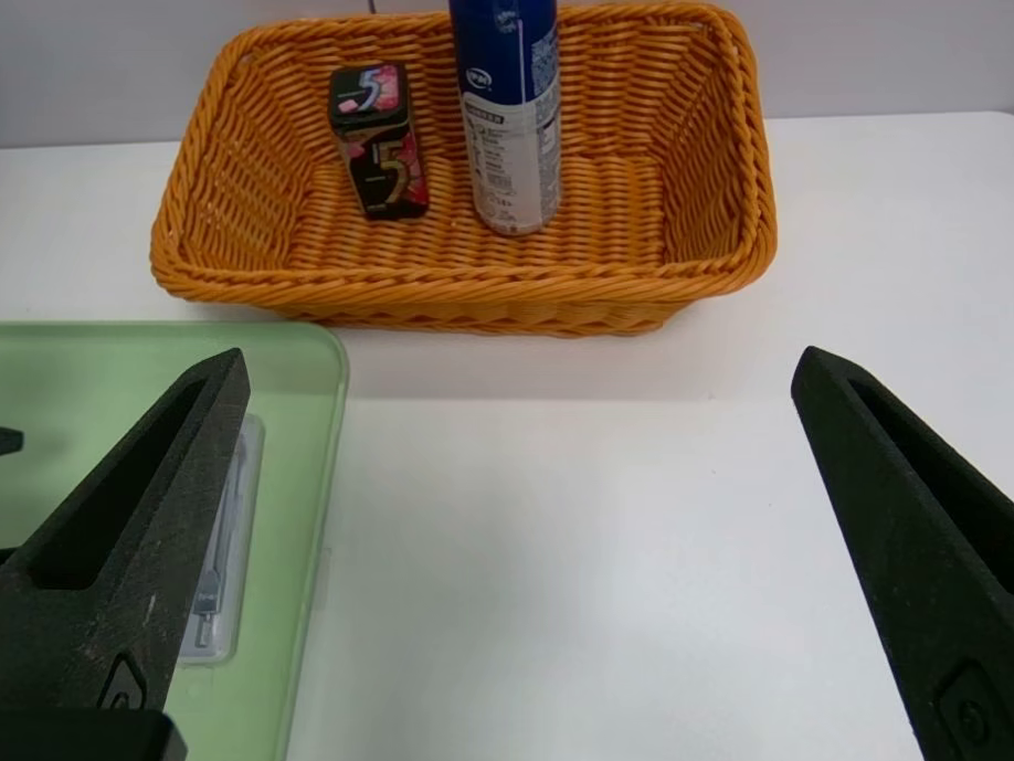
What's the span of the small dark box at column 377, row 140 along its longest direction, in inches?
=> About 3 inches.
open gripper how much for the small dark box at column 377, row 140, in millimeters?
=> About 40 millimeters.
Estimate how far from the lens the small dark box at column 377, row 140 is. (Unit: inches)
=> About 15 inches.
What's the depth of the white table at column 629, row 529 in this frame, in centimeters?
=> About 34 centimeters.
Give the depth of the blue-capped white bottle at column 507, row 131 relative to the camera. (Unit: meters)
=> About 0.35 meters.
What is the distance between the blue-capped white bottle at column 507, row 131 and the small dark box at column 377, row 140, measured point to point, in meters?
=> About 0.08 meters.
